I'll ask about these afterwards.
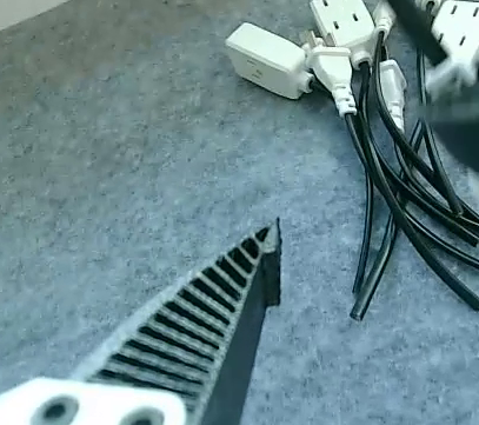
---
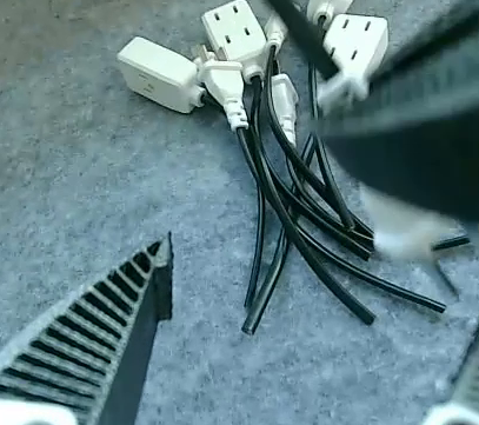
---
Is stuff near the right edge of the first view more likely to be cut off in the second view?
no

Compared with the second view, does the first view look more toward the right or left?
left

